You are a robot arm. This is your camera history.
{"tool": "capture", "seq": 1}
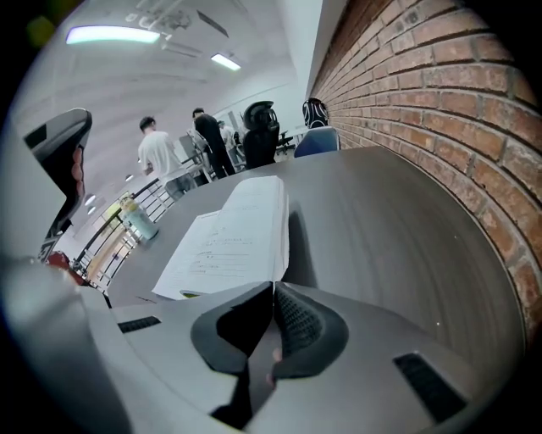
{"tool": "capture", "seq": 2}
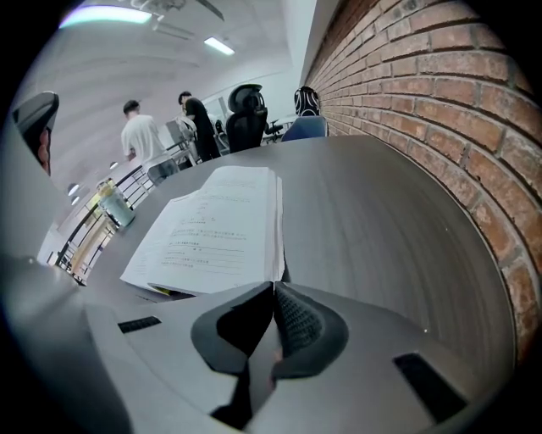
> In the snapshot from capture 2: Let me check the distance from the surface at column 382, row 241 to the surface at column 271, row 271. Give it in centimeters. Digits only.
14.2
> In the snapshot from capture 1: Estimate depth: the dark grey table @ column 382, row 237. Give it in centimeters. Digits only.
16.9
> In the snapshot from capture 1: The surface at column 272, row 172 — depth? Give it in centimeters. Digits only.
52.2
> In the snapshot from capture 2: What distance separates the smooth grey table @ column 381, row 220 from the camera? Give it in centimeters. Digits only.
15.2
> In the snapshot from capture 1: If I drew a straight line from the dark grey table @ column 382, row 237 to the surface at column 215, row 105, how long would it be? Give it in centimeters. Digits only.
613.0
